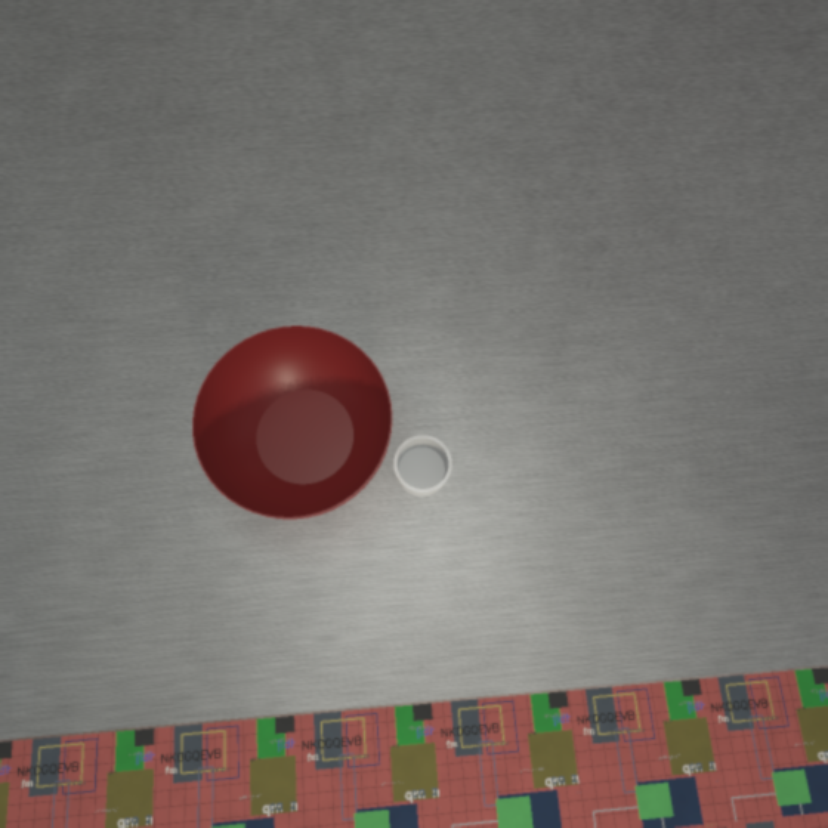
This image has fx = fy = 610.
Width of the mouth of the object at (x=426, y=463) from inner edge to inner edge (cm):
4 centimeters
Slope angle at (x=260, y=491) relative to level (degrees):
50°
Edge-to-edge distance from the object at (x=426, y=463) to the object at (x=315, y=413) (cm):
1 centimeter
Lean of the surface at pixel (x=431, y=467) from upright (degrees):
90°
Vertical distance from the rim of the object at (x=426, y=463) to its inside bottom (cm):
3 centimeters
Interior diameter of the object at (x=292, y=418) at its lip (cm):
15 centimeters
